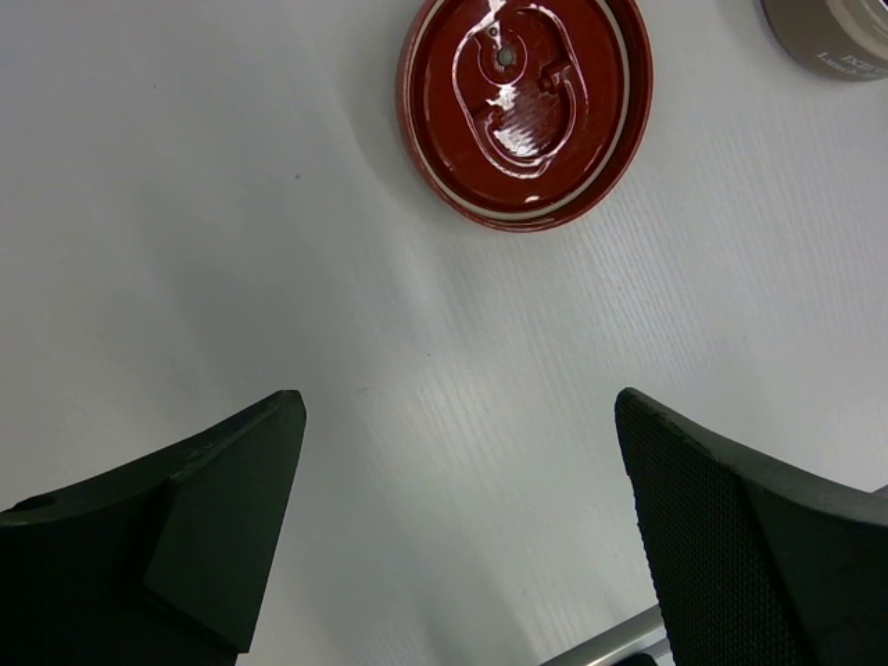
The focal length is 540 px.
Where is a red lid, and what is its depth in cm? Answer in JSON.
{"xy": [525, 96], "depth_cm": 24.2}
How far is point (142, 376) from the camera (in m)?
0.25
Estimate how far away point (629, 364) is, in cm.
29.1
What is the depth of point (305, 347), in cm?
26.3
